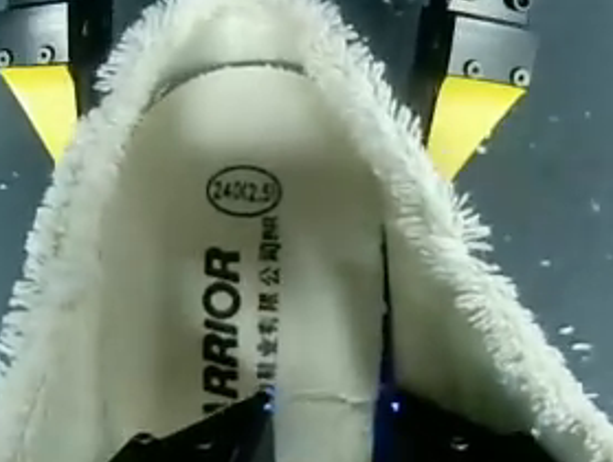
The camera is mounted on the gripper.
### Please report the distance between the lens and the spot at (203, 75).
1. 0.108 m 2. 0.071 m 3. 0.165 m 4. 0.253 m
1. 0.108 m

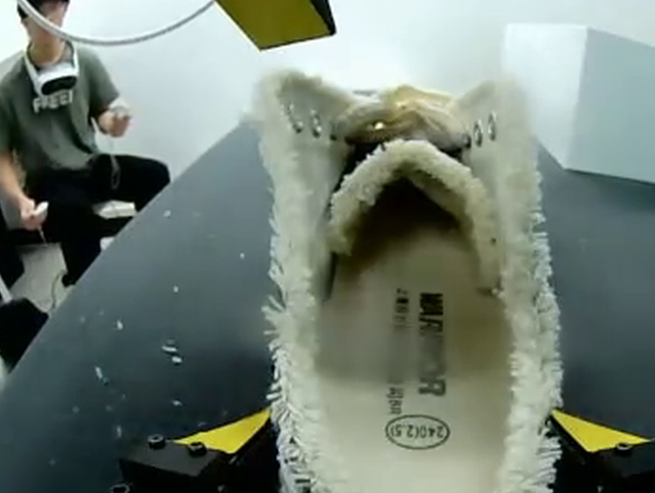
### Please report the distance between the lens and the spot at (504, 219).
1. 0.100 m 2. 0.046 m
1. 0.100 m

